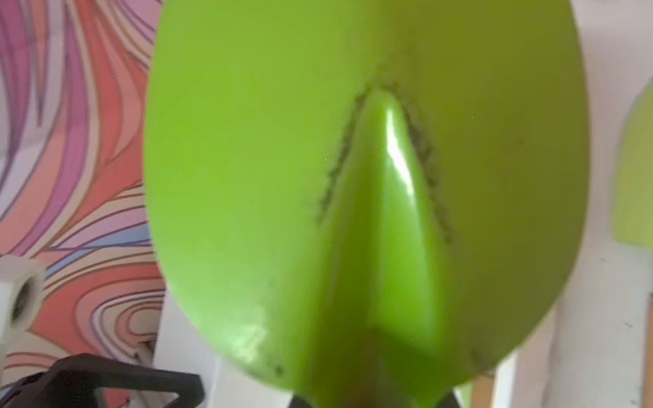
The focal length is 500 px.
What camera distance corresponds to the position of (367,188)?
0.067 meters

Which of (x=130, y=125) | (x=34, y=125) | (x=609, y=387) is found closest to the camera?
(x=609, y=387)

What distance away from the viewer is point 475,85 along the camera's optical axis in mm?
65

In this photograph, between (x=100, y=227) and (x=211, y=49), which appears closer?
(x=211, y=49)

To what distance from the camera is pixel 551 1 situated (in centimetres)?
6.7

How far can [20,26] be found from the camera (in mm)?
606

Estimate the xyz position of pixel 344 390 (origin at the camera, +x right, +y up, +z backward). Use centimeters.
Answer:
(0.3, -2.4, -7.5)

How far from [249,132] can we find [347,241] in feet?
0.065

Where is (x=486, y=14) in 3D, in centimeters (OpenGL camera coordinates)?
(2.3, 2.5, -6.5)

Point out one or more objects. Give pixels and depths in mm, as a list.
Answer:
- shovel (361,18): 63 mm

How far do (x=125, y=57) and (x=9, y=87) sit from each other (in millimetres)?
133

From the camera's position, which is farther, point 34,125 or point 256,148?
point 34,125

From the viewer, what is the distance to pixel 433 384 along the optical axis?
7.2 centimetres

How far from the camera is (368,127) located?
0.210 ft

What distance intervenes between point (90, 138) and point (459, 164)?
695mm

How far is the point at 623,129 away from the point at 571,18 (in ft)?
0.687

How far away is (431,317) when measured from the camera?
6.9 centimetres

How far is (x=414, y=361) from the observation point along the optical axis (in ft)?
0.238
